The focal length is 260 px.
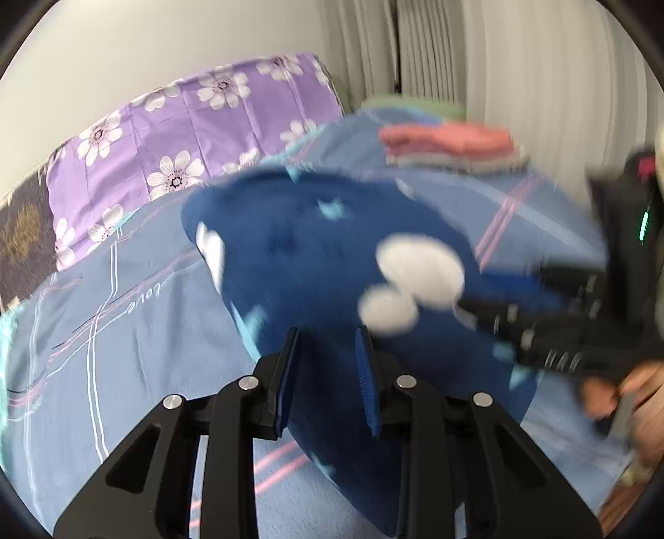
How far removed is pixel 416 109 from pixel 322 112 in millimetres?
493

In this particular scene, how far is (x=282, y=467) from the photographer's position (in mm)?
126

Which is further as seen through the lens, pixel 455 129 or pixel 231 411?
pixel 455 129

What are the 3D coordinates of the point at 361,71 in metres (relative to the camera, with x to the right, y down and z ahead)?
(0.183, -1.157, 1.148)

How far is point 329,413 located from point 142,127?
1.17 meters

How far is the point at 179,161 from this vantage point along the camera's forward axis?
812 millimetres

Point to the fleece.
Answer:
(311, 270)

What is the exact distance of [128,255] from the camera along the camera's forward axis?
0.46 m

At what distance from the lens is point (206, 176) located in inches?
34.02

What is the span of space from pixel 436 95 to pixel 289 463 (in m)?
1.34

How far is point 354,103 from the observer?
1.32 m

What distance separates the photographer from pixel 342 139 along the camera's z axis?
715 millimetres

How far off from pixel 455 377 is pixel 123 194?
3.608 ft

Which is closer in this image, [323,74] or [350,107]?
[323,74]

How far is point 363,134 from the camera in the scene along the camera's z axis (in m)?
0.70

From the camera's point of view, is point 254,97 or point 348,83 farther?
point 348,83

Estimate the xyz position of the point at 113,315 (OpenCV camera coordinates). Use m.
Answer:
(-0.298, 0.062, 0.255)

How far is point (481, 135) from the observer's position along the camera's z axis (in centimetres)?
34.7
